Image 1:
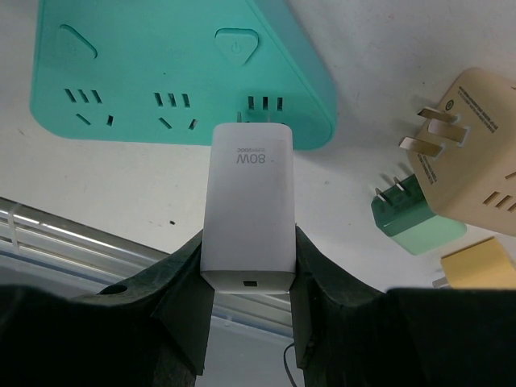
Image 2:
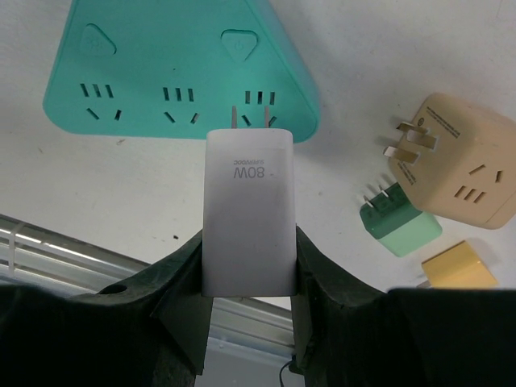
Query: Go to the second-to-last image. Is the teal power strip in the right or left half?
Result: Left
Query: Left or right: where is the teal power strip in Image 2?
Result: Left
